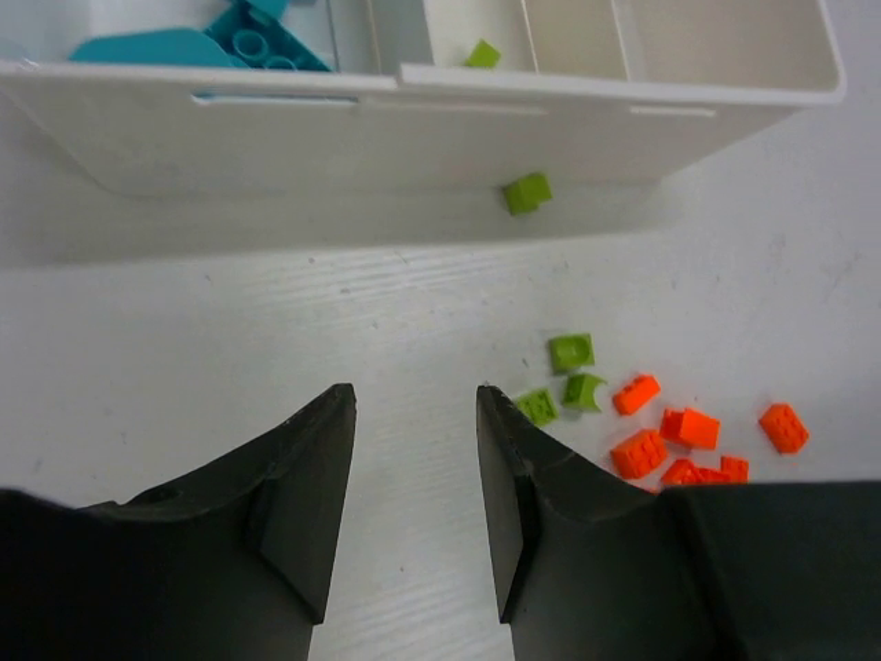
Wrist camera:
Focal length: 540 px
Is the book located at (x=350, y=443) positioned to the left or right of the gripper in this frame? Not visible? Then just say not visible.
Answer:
not visible
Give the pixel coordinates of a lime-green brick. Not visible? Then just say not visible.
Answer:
(x=482, y=53)
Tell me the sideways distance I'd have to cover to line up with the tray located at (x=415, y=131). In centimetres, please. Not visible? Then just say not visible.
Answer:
left: 0.4
